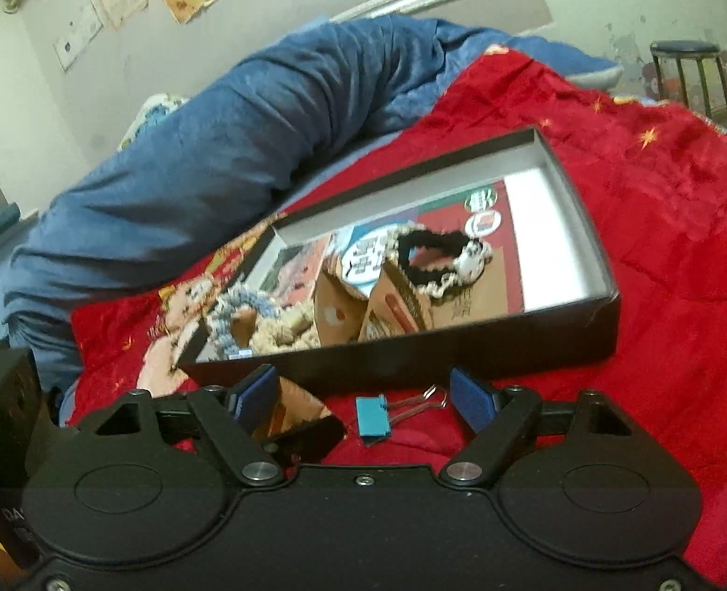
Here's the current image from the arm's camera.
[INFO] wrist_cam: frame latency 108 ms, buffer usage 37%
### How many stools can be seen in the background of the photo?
One stool

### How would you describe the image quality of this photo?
The picture is somewhat soft and grainy, with fine details blurred.

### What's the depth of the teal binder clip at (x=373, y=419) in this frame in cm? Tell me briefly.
It's 17.1 centimeters away.

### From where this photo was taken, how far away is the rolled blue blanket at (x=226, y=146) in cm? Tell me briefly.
It's roughly 52.2 centimeters from the lens.

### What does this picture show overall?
A black gripper is in front of a shallow box holding fuzzy hair ties and cardboard pieces, set on a red patterned blanket with a bunched-up blue blanket behind it.

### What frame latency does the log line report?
The log line reports a frame latency of 108 ms.

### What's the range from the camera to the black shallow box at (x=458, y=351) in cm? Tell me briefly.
That's 15.4 centimeters.

